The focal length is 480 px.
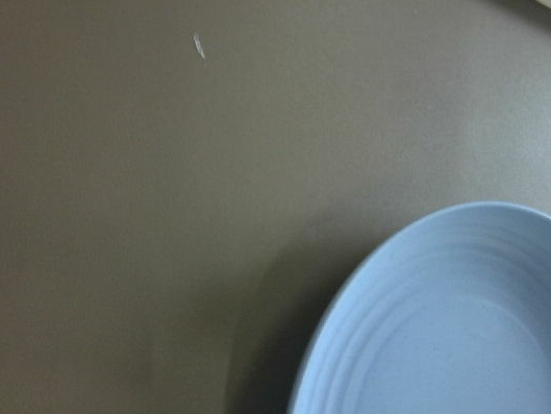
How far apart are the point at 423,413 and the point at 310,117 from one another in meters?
0.15

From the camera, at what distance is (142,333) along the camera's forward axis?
192 millimetres

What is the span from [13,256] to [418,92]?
206 mm

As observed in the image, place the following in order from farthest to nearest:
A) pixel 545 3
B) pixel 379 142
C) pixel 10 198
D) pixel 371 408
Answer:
pixel 545 3 → pixel 379 142 → pixel 371 408 → pixel 10 198

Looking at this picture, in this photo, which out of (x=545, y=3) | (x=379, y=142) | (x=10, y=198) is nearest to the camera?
(x=10, y=198)

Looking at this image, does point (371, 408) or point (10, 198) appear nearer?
point (10, 198)

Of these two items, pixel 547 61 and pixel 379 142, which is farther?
pixel 547 61

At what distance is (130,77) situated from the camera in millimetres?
202

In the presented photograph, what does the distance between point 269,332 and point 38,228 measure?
0.332ft

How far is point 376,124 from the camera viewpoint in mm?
245

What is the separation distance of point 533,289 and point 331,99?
0.15 metres

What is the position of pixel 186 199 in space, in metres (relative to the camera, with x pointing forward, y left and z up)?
(0.205, 0.037, 0.003)

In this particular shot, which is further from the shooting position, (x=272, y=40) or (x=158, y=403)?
(x=272, y=40)

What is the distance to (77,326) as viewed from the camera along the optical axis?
0.18 meters

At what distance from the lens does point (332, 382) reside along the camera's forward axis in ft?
0.68

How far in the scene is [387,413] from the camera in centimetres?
22.4

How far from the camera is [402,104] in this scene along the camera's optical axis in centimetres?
25.3

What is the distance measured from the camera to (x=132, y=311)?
19.2cm

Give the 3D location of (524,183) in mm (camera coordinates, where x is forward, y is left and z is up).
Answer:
(280, -146, 14)

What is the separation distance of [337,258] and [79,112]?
0.13m

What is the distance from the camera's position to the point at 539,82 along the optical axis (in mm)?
295

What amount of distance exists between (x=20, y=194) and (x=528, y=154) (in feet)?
0.88

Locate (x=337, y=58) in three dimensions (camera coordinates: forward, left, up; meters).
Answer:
(0.241, -0.031, 0.074)
